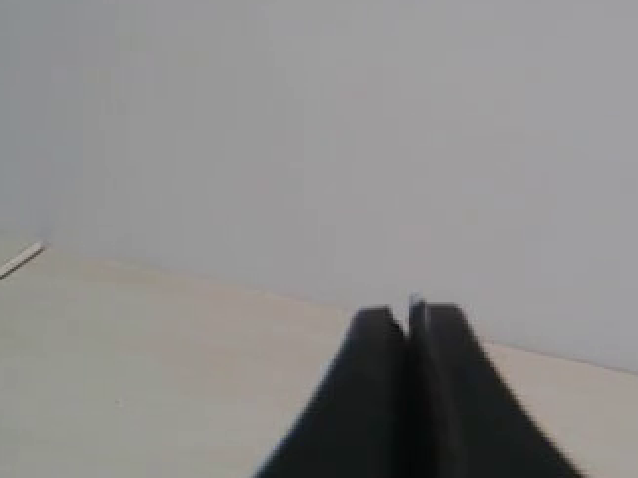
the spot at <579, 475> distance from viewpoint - 7.9 cm
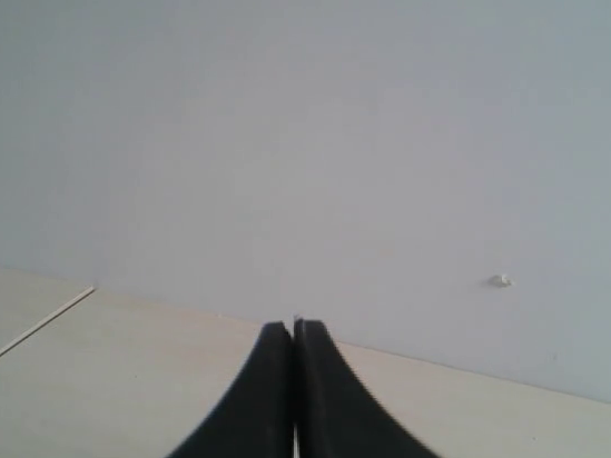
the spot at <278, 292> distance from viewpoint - 73.3 cm
